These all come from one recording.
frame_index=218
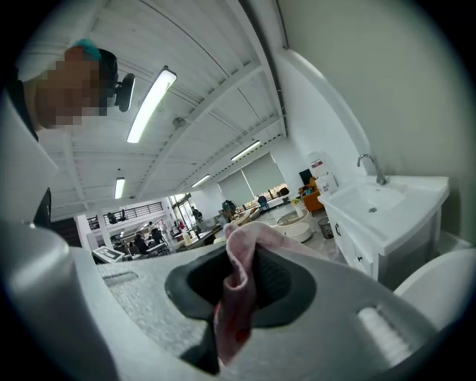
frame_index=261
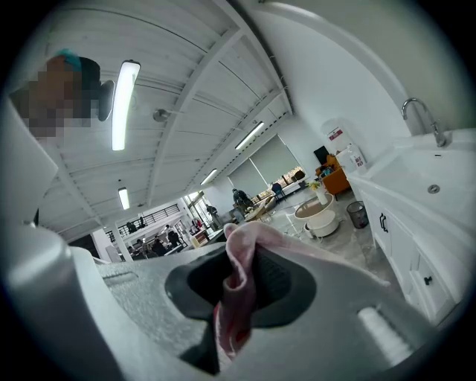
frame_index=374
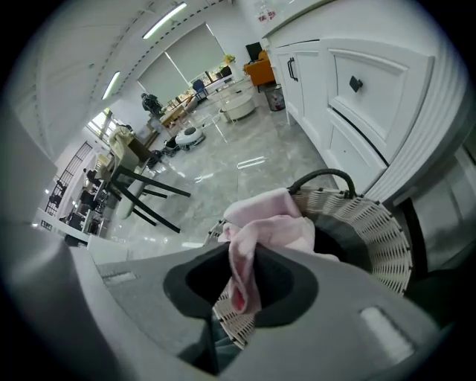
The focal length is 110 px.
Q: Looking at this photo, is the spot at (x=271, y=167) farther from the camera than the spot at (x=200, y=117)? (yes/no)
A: No.
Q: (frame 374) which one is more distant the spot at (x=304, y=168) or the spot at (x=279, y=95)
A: The spot at (x=279, y=95).
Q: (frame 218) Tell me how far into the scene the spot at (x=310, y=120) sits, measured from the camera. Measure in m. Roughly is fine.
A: 1.5 m.
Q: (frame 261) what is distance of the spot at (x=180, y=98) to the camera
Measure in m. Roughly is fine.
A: 1.4 m.
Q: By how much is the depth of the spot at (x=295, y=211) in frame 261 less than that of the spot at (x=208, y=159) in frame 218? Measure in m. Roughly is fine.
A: 1.0 m.
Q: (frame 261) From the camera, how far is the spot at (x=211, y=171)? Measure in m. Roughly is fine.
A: 4.6 m.
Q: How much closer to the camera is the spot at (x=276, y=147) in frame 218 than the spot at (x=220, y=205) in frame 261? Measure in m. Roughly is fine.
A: 1.8 m.
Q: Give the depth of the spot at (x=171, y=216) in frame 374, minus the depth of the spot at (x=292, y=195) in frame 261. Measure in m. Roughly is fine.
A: -3.7 m.
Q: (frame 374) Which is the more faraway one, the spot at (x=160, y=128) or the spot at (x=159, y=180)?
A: The spot at (x=160, y=128).
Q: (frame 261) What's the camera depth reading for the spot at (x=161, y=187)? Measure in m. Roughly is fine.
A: 3.6 m.
